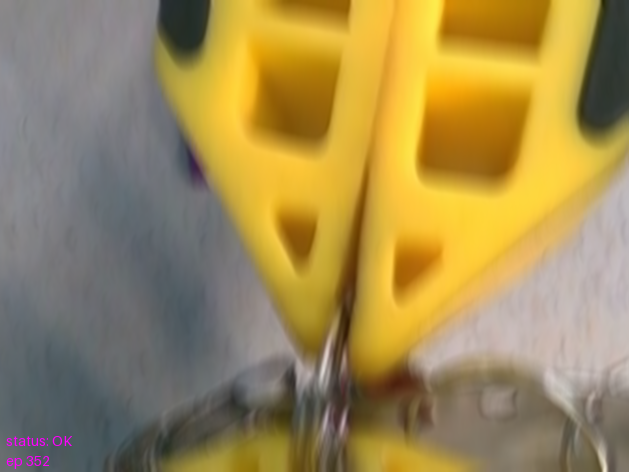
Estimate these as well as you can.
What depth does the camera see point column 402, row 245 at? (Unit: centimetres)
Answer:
7.4
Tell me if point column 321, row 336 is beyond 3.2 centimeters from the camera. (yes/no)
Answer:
yes
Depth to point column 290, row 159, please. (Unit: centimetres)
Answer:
7.4
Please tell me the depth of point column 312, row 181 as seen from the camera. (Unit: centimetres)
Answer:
7.4
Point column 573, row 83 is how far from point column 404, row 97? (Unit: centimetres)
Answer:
1.6
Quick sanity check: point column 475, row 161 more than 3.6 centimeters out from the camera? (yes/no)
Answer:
yes
